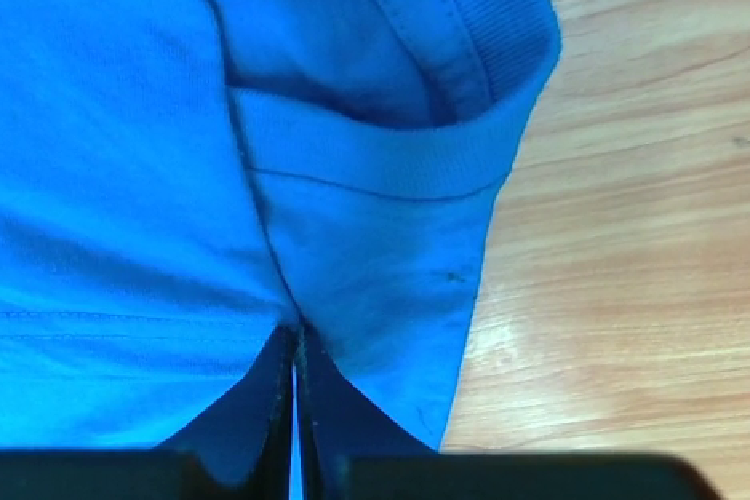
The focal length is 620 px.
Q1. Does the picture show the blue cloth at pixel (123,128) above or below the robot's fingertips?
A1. above

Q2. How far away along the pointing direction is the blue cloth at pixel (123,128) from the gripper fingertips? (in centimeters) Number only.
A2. 1.2

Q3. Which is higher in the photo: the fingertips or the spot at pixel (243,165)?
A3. the spot at pixel (243,165)

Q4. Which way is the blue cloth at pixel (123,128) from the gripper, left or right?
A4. left

